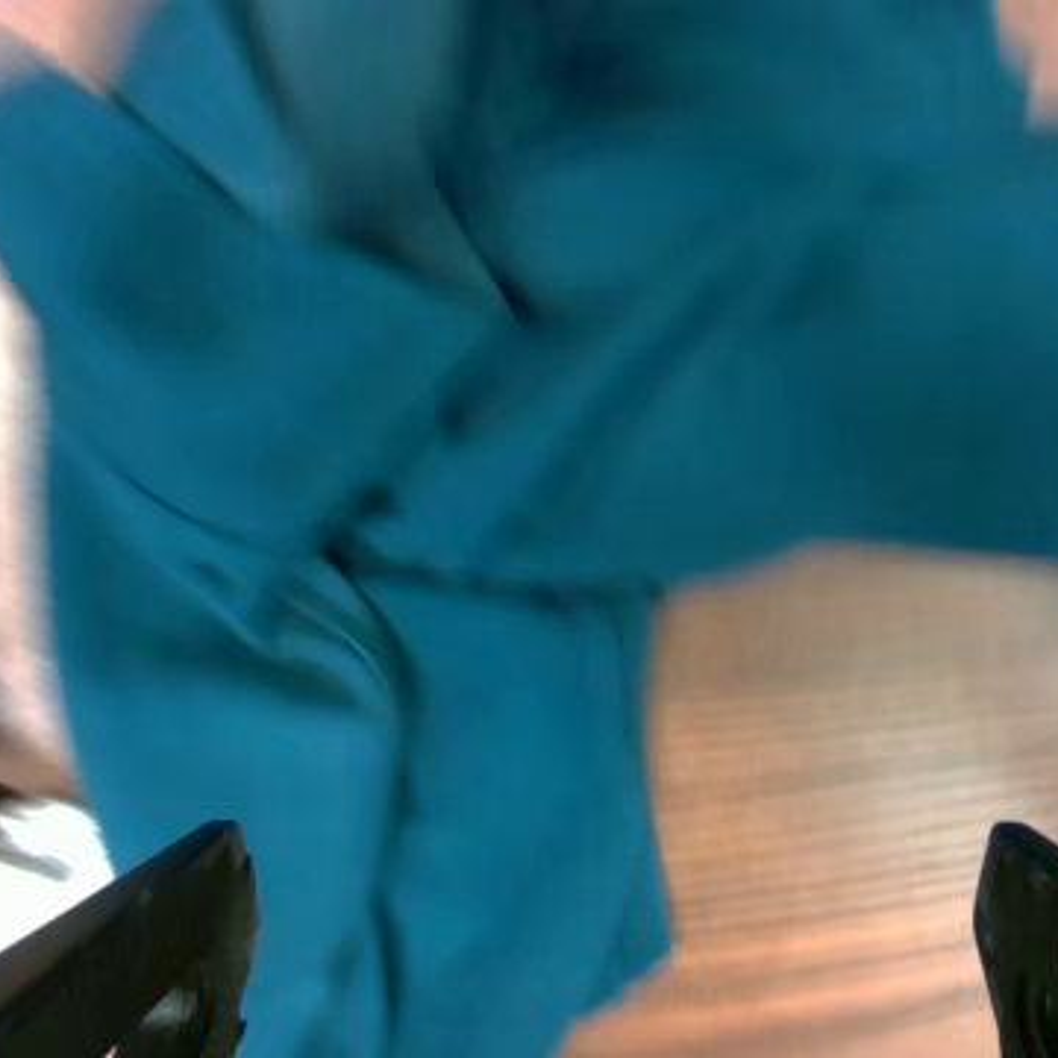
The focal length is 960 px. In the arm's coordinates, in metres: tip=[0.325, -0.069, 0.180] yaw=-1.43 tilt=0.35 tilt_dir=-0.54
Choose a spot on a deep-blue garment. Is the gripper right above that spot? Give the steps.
Deep-blue garment: pixel (559, 298)
Spot straight below the gripper: (480, 532)
Error right in the image ≈ 0.022 m
Error up in the image ≈ 0.065 m
Image right, in the arm's axes = (cos(yaw), sin(yaw)) = (cos(-1.43), sin(-1.43)) = (0.140, -0.990)
Image up, in the arm's axes = (-sin(yaw), cos(yaw)) = (0.990, 0.140)
Move = error right * image right + error up * image up = 0.022 * (0.140, -0.990) + 0.065 * (0.990, 0.140) = (0.067, -0.013) m
Goal = tip + move = (0.325, -0.069) + (0.067, -0.013) = (0.392, -0.082) m
Distance to move = sqrt(0.067^2 + (-0.013)^2) = 0.068 m
Lined up (within 0.02 m)? 0.068 >= 0.02, so no
